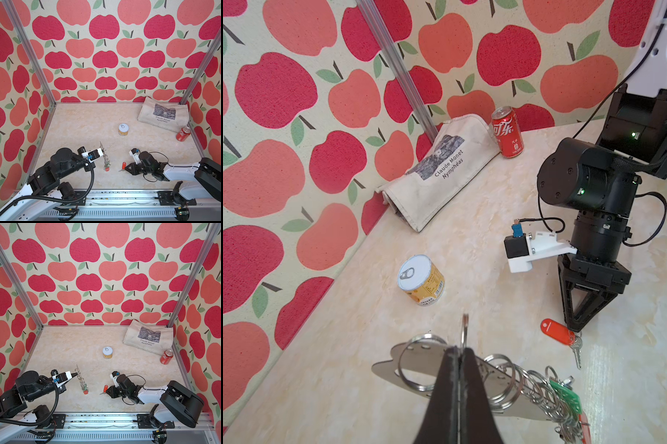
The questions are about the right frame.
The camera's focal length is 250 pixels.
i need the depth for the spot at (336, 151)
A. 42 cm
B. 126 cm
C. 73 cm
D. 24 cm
C. 73 cm

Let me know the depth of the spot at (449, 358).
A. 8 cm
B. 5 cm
A. 8 cm

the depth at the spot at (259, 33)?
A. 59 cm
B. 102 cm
A. 59 cm

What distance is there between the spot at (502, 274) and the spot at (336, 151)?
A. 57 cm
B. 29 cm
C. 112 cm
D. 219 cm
A. 57 cm

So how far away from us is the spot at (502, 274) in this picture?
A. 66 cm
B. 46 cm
B. 46 cm

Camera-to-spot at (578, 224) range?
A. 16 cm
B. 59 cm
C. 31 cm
C. 31 cm

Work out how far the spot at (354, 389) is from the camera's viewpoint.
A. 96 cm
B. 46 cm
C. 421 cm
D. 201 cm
B. 46 cm

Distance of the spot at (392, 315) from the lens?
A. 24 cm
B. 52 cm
B. 52 cm

